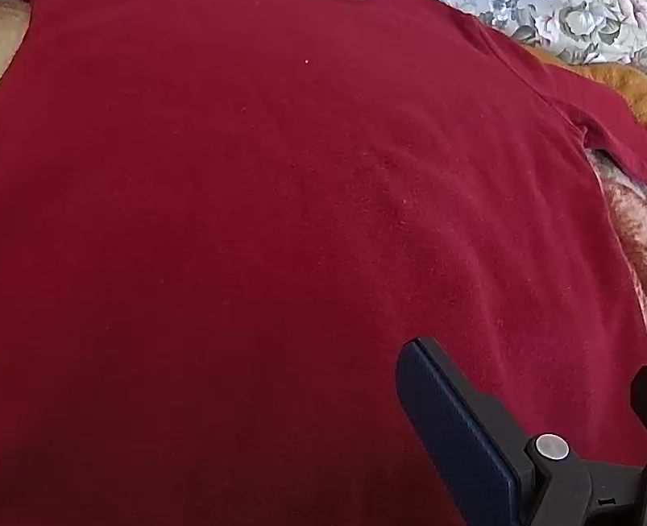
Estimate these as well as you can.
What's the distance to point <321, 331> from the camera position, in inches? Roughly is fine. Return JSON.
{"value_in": 6}
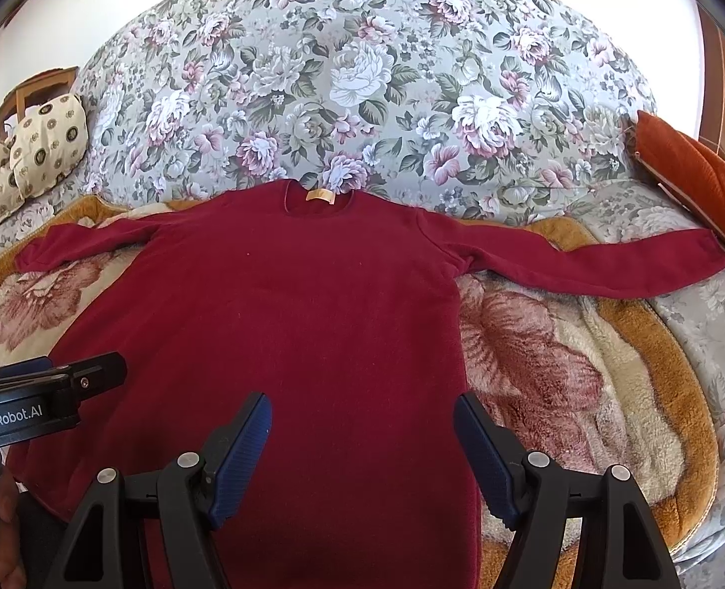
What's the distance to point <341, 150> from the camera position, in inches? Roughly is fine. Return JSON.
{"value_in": 18}
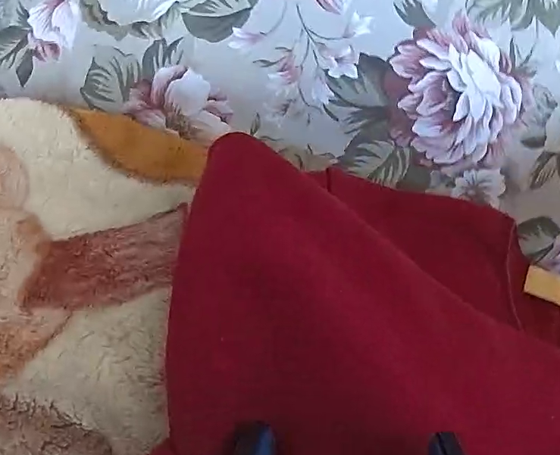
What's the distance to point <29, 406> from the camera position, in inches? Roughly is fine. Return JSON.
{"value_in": 4}
